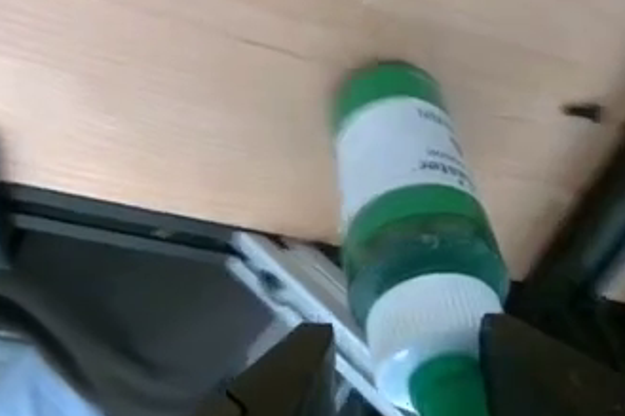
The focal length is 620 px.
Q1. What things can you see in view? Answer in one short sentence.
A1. I can see a green bottle with a white label and a white and green cap, a light wooden surface, a pale metallic bar, some dark items and my dark gripper fingers.

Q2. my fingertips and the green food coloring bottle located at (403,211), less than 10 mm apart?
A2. No

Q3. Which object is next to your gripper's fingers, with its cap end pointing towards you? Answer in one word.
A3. Bottle

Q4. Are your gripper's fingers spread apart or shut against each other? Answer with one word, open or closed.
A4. Open

